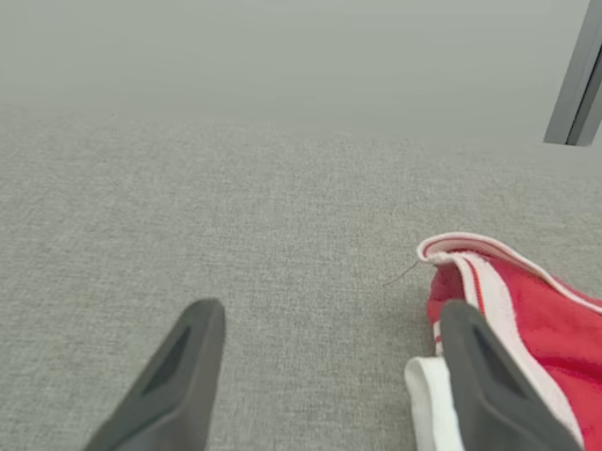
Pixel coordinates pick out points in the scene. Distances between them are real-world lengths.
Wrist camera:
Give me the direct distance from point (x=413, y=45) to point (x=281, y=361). Best guess: 53.6 centimeters.
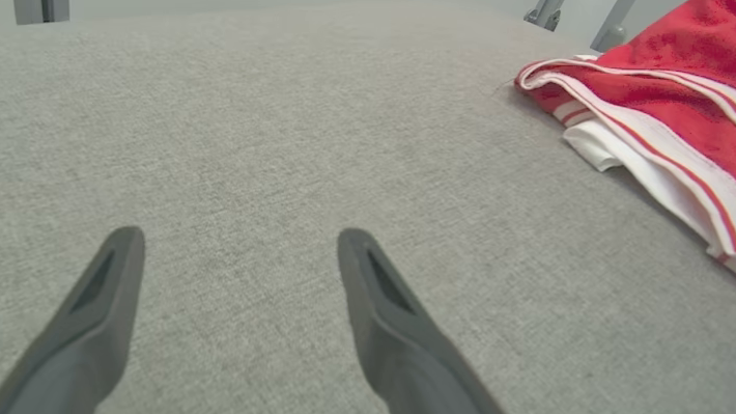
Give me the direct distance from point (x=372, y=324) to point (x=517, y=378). Best guess: 10.8 centimeters.
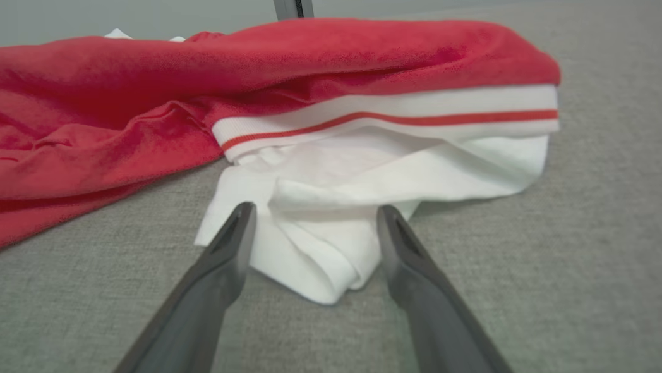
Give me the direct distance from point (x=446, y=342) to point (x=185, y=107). Best guess: 13.8 centimeters.
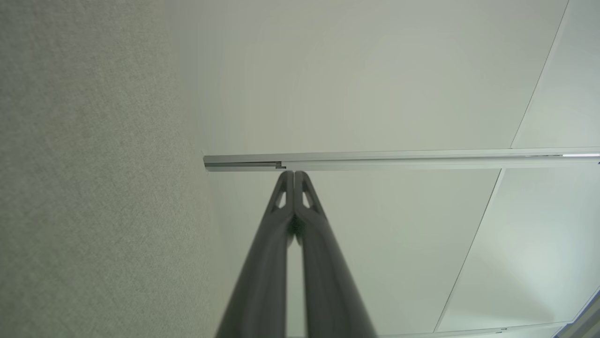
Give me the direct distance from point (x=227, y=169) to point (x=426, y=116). Best guess: 61.6 centimeters.
